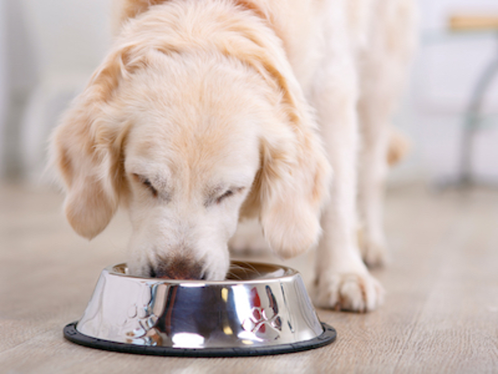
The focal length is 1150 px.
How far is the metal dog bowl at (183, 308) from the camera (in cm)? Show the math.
Edge pixels: (63, 330), (335, 330)
True size ≈ 23.3 cm
Apparent size = 335 − 63 = 272 px
Distance from the camera = focal length × true size ÷ apparent size = 1150 × 23.3 ÷ 272 = 98.5 cm
